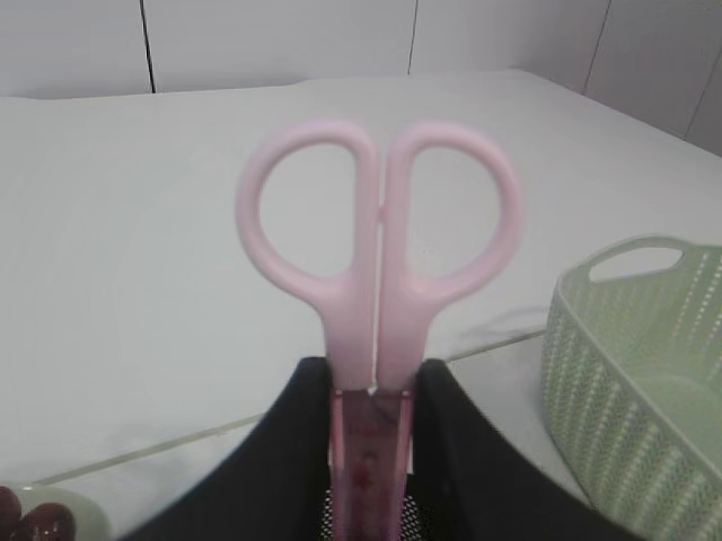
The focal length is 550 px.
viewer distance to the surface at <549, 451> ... 310 mm
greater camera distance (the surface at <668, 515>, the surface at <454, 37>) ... The surface at <454, 37>
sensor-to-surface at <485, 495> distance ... 71 mm
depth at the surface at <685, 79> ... 1140 mm
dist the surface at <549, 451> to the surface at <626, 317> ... 94 mm
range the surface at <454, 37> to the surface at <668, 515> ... 810 mm
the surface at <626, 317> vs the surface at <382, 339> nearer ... The surface at <382, 339>
